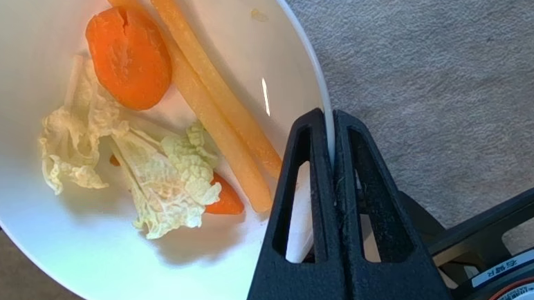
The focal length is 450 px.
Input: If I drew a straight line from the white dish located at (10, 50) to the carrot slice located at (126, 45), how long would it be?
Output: That's roughly 3.7 centimetres.
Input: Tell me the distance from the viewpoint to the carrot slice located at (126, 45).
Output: The depth is 14.9 centimetres.
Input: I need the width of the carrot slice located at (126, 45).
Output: About 2.6 centimetres, judging by the image.
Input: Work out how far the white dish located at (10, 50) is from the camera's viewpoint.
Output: Its depth is about 14.4 centimetres.
